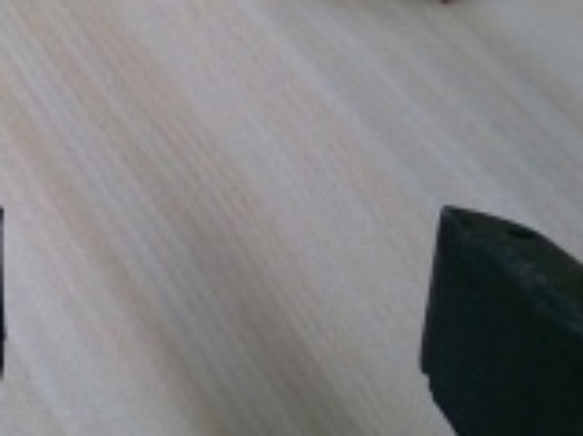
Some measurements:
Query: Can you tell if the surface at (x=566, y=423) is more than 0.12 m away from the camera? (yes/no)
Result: no
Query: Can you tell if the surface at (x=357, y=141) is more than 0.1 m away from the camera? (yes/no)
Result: yes
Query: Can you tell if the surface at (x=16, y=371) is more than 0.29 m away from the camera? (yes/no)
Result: no
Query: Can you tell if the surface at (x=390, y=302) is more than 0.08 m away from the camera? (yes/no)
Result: yes
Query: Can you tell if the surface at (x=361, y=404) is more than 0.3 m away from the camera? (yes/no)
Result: no
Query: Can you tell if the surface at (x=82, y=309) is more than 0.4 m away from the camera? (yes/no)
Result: no
